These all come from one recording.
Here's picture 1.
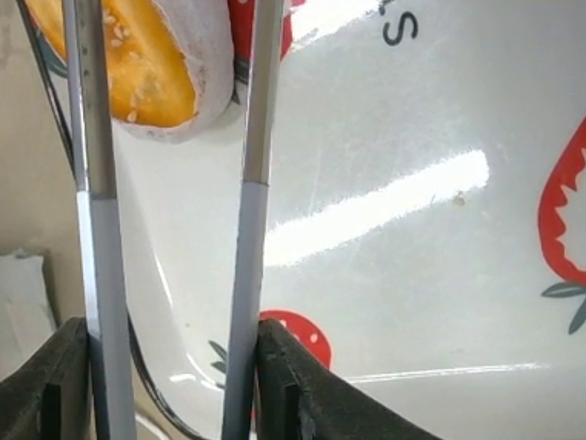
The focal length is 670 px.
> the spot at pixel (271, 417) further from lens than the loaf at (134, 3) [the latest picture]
no
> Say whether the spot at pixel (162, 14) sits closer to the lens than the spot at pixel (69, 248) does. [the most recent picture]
yes
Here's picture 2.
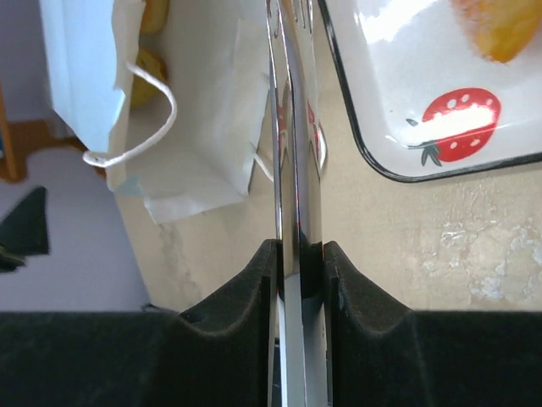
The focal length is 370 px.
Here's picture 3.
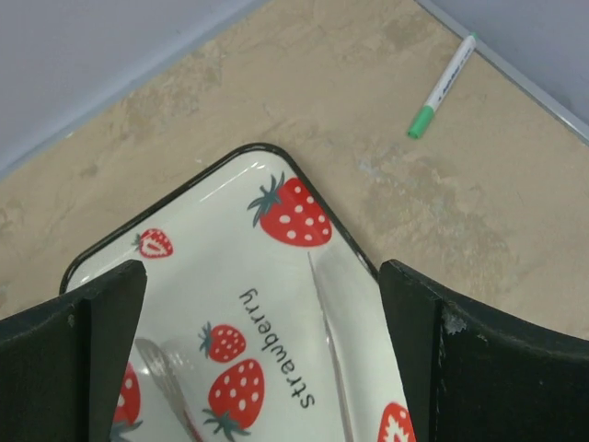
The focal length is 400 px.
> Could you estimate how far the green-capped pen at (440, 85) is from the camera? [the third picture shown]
38.3cm
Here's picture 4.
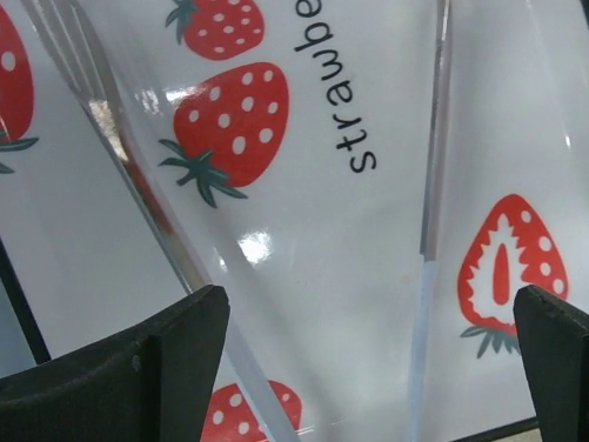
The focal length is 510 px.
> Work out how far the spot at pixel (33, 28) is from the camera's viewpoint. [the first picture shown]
30.6cm
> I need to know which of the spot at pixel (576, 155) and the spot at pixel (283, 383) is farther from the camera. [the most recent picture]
the spot at pixel (283, 383)
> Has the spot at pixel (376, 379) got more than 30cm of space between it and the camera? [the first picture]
no
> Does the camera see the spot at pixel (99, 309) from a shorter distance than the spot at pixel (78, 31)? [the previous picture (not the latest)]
yes
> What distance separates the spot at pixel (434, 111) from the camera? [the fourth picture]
20.5cm
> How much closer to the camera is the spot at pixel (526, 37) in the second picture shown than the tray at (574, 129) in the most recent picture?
3.0cm
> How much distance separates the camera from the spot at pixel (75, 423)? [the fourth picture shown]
7.9cm
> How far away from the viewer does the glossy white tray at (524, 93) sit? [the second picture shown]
19.4cm
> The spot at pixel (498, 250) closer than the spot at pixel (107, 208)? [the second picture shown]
yes
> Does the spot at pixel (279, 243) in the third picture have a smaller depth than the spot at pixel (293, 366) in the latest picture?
no
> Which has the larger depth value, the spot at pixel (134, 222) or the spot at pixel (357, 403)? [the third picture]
the spot at pixel (134, 222)
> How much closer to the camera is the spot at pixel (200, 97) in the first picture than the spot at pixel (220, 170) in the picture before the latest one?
16.8cm
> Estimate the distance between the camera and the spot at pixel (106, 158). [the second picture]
31.0cm
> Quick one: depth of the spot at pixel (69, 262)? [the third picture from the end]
74.1cm
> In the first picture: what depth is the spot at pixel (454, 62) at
19.6cm
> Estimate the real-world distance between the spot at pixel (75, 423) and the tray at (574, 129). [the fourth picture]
19.4cm
